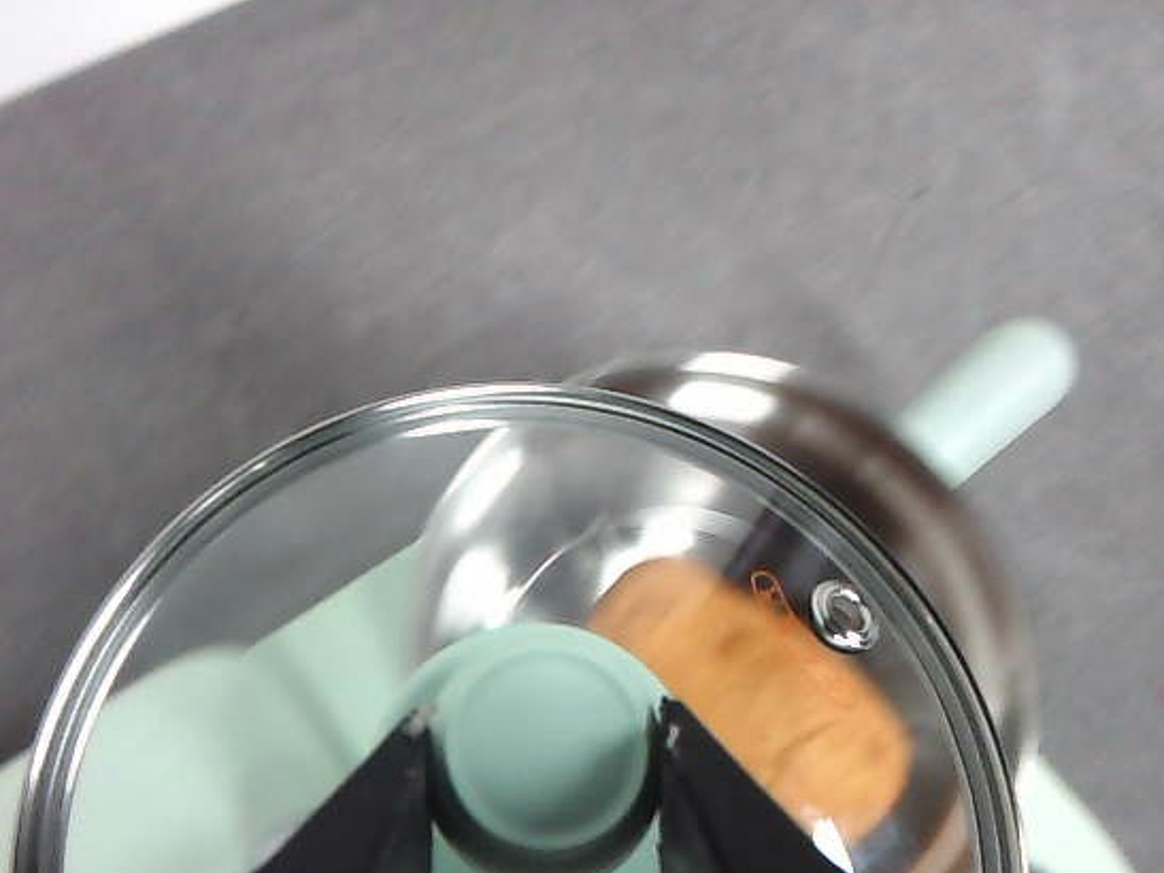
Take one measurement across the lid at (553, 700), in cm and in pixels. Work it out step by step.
True span ≈ 15.2 cm
Edge pixels: (52, 700), (977, 700)
Apparent span = 977 − 52 = 925 px
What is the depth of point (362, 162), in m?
0.462
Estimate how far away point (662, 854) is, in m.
0.100
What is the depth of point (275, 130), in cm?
46.5
